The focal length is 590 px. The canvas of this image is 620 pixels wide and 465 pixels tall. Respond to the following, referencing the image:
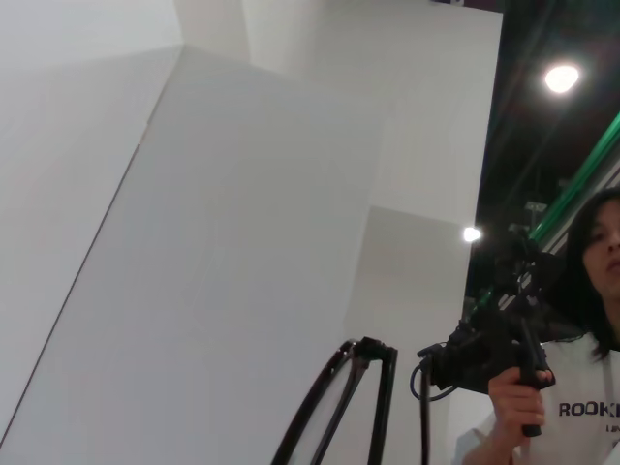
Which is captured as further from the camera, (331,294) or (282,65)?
(282,65)

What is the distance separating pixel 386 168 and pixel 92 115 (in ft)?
4.636

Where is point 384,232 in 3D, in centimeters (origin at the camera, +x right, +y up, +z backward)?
(26.7, 0.7, -195.4)

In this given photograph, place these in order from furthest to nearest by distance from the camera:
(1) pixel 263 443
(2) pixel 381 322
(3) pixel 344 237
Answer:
(2) pixel 381 322, (3) pixel 344 237, (1) pixel 263 443

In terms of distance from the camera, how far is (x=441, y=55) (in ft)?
7.676

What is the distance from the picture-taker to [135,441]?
0.752m

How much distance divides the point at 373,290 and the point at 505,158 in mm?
2721

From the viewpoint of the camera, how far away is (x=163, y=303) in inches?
32.93

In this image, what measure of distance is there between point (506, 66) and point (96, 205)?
3.156 metres

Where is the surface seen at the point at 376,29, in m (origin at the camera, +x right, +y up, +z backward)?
(0.294, 0.835, -2.407)

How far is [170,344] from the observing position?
812 mm

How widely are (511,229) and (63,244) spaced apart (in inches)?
177.52

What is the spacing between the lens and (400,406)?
1689mm

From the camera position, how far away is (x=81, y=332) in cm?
80.6

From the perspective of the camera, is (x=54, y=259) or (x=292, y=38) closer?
(x=54, y=259)

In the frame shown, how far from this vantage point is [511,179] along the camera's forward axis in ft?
14.322

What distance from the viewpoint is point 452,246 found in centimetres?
192.8
